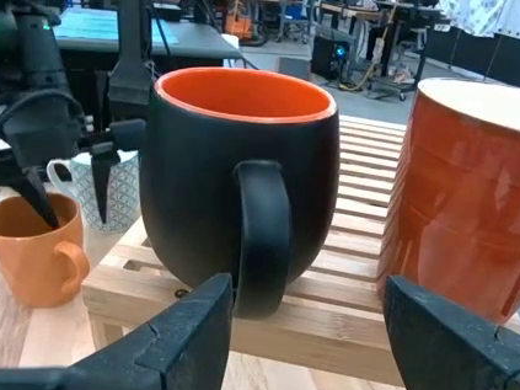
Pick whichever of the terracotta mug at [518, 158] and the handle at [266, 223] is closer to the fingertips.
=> the handle
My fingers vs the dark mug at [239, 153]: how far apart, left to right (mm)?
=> left 25 mm
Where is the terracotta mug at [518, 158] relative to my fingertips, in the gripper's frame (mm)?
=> right 87 mm / up 25 mm / forward 60 mm
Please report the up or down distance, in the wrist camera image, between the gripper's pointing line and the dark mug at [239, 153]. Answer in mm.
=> up 25 mm
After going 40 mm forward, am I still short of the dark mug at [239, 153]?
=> yes
